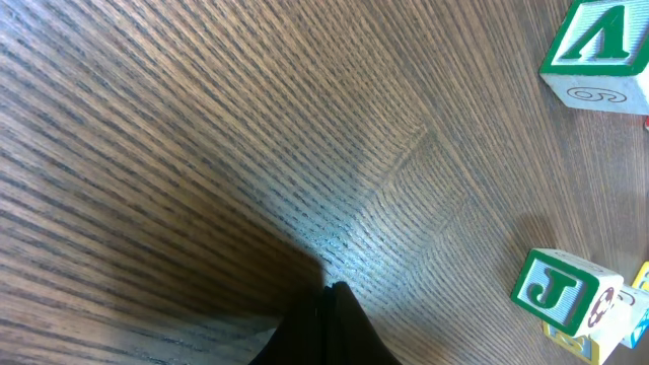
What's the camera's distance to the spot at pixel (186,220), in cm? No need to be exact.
Approx. 7 cm.
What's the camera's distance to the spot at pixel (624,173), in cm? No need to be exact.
Approx. 20 cm.
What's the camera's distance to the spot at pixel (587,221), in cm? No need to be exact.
Approx. 19 cm.
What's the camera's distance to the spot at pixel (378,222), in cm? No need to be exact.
Approx. 10 cm.
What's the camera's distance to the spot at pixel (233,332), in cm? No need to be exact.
Approx. 9 cm.
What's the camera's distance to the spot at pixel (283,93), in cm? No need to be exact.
Approx. 7 cm.
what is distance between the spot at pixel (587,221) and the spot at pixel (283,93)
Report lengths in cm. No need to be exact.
Approx. 20 cm.
